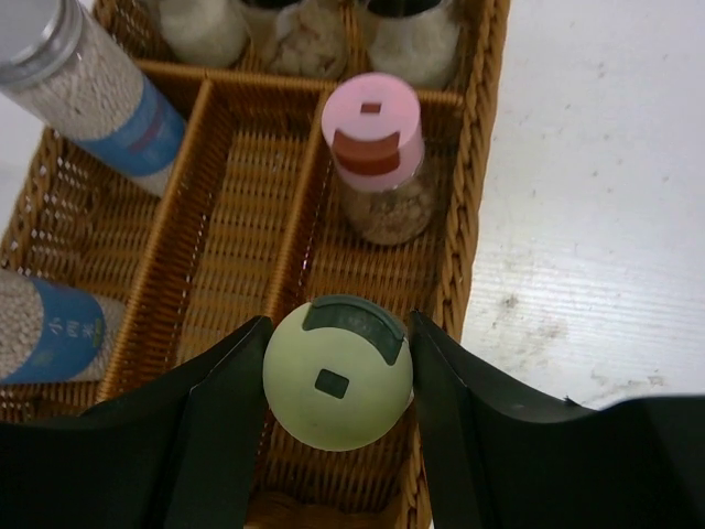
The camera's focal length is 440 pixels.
Query: Distance between the pink-capped bottle at column 371, row 149 and the cream-capped bottle at column 338, row 380 please
Measure in centimetres. Leave out the unit.
Result: 11.6
Query: Tell me how far it is between pixel column 263, row 41 and the wicker tray at column 473, row 211. Measure in centimetres. Leave out the unit.
Result: 17.7
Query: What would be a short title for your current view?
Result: Gripper at a basket of seasoning-style jars
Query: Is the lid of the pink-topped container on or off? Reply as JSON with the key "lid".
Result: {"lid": "on"}
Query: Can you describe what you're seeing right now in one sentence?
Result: My black gripper has a container with a pale green-cream cap between its fingers, above a divided wicker basket that holds several other jars and shakers on a scuffed white surface.
Query: Which one is more distant from the lens: the pink-capped bottle at column 371, row 149 or the wicker tray at column 473, row 211?
Result: wicker tray
